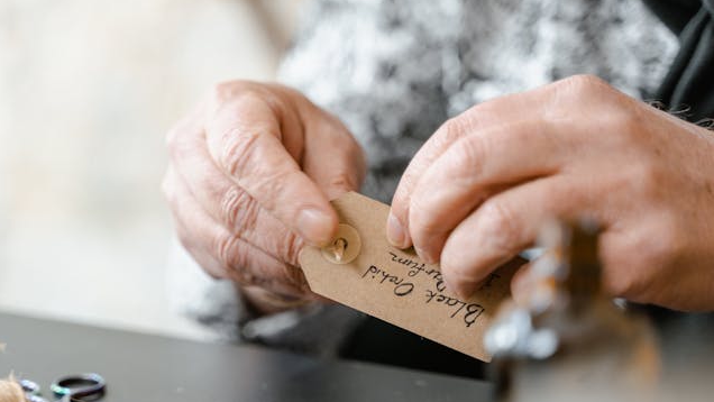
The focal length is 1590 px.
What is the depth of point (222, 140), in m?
0.754
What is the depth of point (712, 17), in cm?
80.9
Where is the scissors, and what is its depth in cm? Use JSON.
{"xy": [65, 398], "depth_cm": 70.8}
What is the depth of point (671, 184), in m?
0.631
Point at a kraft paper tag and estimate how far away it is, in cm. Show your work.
Pixel: (399, 280)
Edges: (307, 248), (486, 325)
Span in the image = √((486 − 307)² + (325 − 248)²) = 195 px
Physical span ≈ 8.5 cm
Depth = focal length × physical span / span in the image = 1590 × 8.5 / 195 = 69.3 cm
